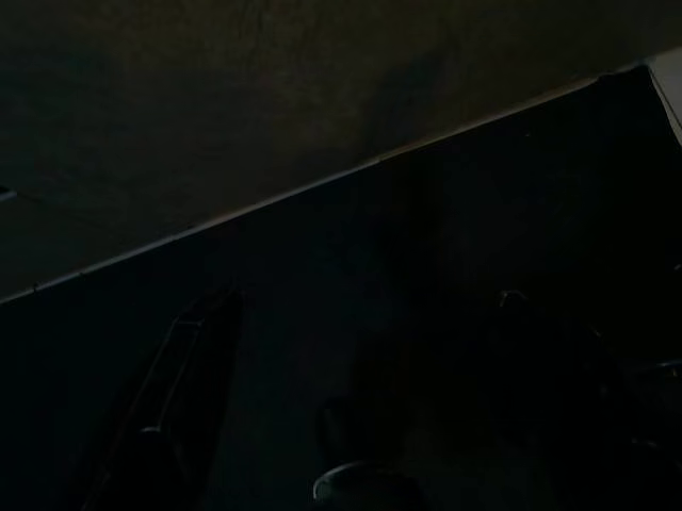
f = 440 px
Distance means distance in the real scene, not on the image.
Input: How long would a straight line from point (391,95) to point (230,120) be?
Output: 17.7 cm
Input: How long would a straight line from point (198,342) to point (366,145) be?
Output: 53.0 cm
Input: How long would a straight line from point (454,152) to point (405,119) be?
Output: 20.8 cm
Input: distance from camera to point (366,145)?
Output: 58.1 cm
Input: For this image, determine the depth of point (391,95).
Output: 46.4 cm
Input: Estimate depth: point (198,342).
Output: 7.9 cm
